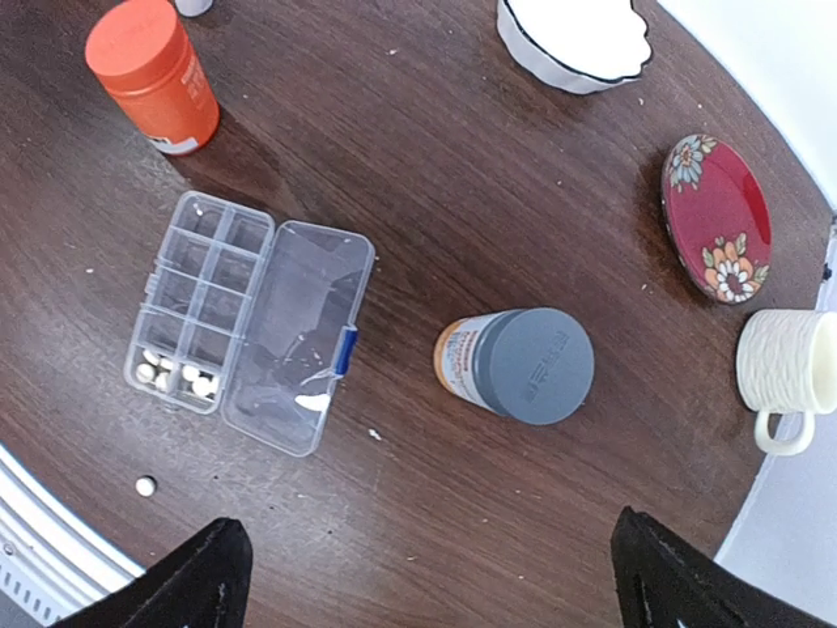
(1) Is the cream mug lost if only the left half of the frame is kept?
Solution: yes
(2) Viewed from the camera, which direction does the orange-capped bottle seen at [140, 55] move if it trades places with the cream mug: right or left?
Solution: right
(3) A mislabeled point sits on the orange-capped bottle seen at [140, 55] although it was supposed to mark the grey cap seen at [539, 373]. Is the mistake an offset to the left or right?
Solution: left
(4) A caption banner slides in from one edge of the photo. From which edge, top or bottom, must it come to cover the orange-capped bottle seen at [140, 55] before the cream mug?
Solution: top
